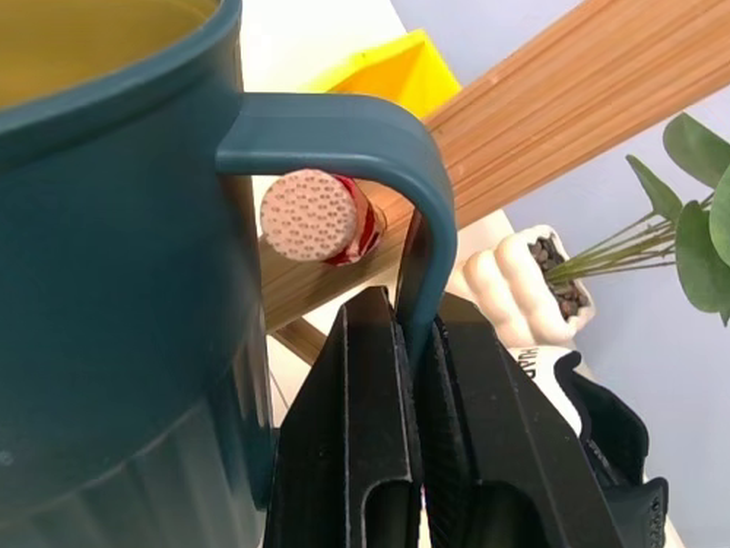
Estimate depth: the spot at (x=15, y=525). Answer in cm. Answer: About 7.0 centimeters.
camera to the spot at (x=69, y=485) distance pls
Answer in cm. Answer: About 7.0 centimeters.
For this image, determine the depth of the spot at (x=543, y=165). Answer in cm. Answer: About 11.6 centimeters.
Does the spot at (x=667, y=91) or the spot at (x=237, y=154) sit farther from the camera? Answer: The spot at (x=667, y=91).
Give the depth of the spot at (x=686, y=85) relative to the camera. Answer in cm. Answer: About 10.4 centimeters.
